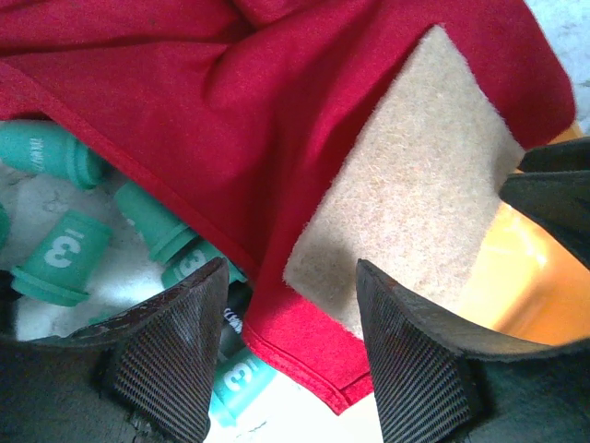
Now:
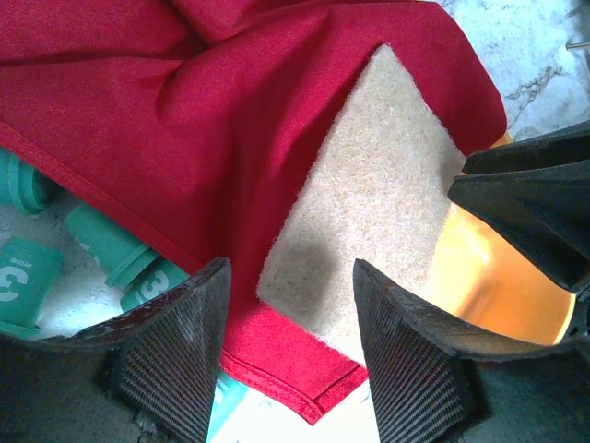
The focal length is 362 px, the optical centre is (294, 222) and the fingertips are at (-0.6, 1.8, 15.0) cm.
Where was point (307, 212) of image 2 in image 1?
[340, 199]
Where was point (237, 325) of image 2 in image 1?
[266, 306]
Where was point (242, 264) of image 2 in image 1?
[275, 247]
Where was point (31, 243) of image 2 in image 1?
[85, 216]
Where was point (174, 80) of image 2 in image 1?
[220, 64]
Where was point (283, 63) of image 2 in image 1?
[328, 46]
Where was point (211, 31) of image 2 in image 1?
[259, 14]
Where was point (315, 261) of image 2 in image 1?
[346, 249]
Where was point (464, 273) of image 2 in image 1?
[515, 275]
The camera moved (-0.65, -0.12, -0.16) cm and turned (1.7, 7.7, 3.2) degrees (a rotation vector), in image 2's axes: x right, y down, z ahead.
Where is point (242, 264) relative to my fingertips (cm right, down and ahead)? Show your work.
Same point in image 1: (275, 247)
Lens distortion: small
With the camera's turn undone = (275, 247) rotated by (-1.7, -7.7, -3.2) degrees = (227, 261)
Shift in x = 227 - 242 = -15 px
Pixels from centre = 227 - 294 = -67 px
Depth = (focal length · move right - pixels from centre · move ahead) / shift = (362 · (-0.65) - (-67) · (-0.16)) / (-15) = (-235.3 - 10.72) / (-15) = -246.02 / (-15) = 16.4 cm
Right of the camera = (x - centre x) · depth / focal length = (242 - 294) · 16.4 / 362 = -2.4 cm
Down from the camera = (y - centre y) · depth / focal length = (264 - 222) · 16.4 / 362 = 1.9 cm
From the fingertips = (right, down, depth) - fingertips = (-2.4, 1.9, 16.4) - (-0.6, 1.8, 15.0) = (-1.8, 0.1, 1.4) cm
Would the fingertips close on that exact spot? maybe
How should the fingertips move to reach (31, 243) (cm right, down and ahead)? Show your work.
Same point in image 1: (85, 216)
Lens distortion: small
With the camera's turn undone = (85, 216) rotated by (-1.7, -7.7, -3.2) degrees = (14, 241)
Shift in x = 14 - 31 = -17 px
Pixels from centre = 14 - 294 = -280 px
Depth = (focal length · move right - pixels from centre · move ahead) / shift = (362 · (-0.65) - (-280) · (-0.16)) / (-17) = (-235.3 - 44.8) / (-17) = -280.1 / (-17) = 16.5 cm
Right of the camera ≈ -12.2 cm
Down from the camera ≈ 0.9 cm
From the fingertips = (right, down, depth) - fingertips = (-12.2, 0.9, 16.5) - (-0.6, 1.8, 15.0) = (-11.6, -0.9, 1.5) cm
Would the fingertips close on that exact spot? no
